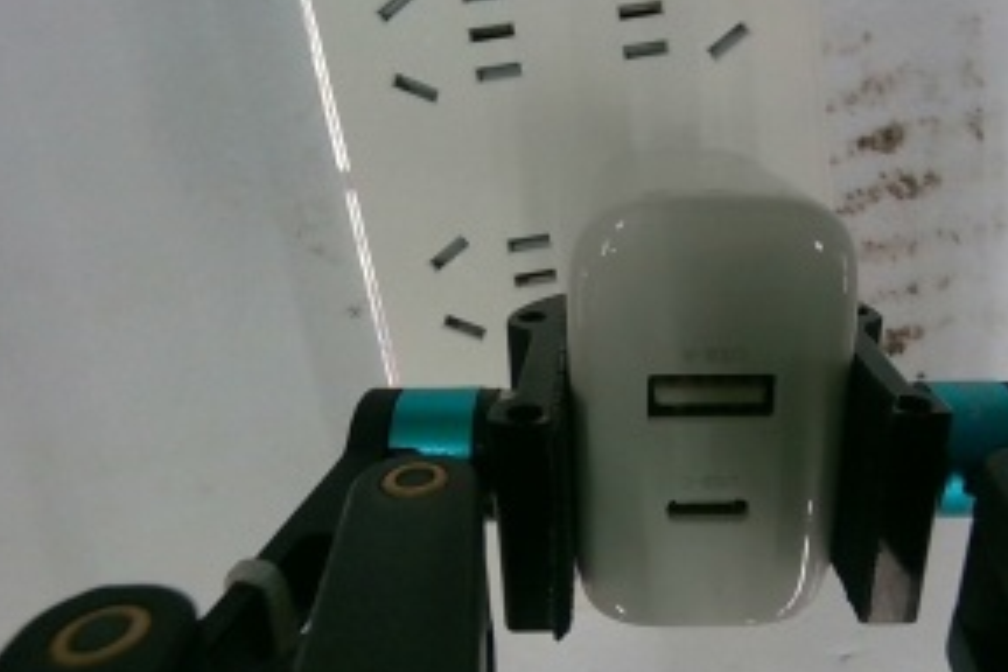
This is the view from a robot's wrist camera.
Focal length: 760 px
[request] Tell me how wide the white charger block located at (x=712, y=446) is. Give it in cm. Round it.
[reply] Approx. 3 cm.
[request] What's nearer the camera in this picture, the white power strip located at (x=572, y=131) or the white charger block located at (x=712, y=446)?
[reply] The white charger block.
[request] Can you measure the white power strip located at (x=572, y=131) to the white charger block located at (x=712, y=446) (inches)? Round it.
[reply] Approx. 3 in.
